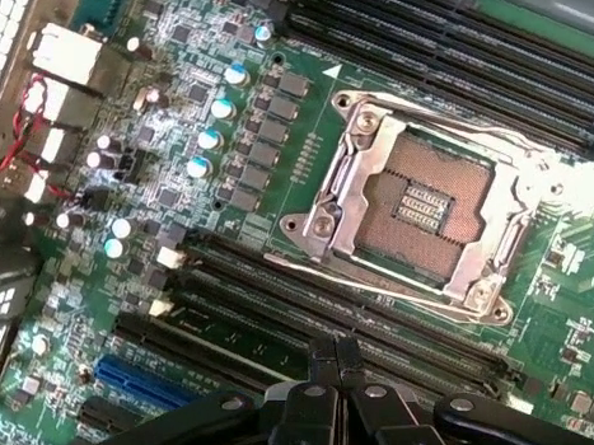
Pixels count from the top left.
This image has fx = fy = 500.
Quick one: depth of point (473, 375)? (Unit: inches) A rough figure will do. Depth: 8 in.
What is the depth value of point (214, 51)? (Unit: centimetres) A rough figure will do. Close to 21 cm.
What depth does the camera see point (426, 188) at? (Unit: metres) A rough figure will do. Its depth is about 0.20 m.
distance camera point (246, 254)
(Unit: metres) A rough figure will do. The depth is 0.21 m.
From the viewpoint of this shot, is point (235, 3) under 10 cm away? No
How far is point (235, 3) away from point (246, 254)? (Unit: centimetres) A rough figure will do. 11 cm
